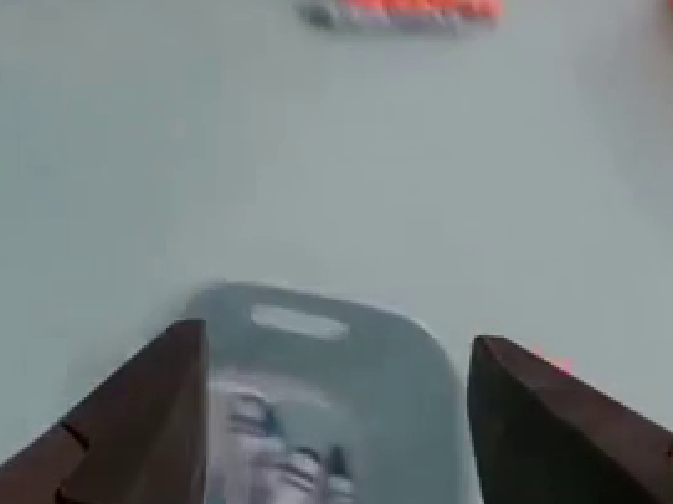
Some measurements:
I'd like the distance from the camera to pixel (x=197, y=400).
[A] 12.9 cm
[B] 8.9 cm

[B]

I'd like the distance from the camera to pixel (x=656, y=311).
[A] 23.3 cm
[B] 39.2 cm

[B]

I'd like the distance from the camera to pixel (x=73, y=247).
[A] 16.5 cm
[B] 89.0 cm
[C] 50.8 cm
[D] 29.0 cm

[D]

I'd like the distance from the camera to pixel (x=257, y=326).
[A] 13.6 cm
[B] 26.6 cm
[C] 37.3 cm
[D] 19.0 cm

[B]

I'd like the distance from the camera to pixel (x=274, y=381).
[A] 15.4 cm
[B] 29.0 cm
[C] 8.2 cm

[B]

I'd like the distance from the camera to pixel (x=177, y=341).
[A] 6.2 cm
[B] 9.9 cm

[B]

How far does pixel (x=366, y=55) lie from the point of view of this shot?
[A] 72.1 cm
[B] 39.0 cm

[B]

